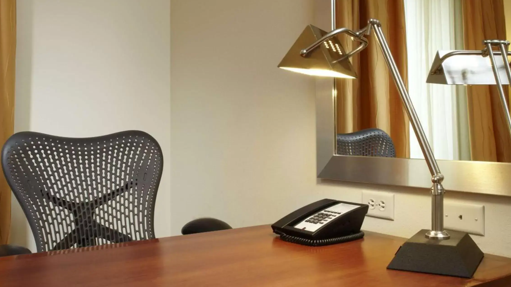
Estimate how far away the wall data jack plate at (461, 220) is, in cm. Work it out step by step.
Edges: (443, 219), (484, 219)
Physical size parallel to the image plane ≈ 10.5 cm
Apparent size = 484 − 443 = 41 px
Focal length ≈ 520 px
Distance from the camera = focal length × physical size / apparent size = 520 × 10.5 / 41 = 133.2 cm
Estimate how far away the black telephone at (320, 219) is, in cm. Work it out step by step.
Edges: (272, 224), (362, 224)
Physical size parallel to the image plane ≈ 24.1 cm
Apparent size = 362 − 272 = 90 px
Distance from the camera = focal length × physical size / apparent size = 520 × 24.1 / 90 = 139.2 cm
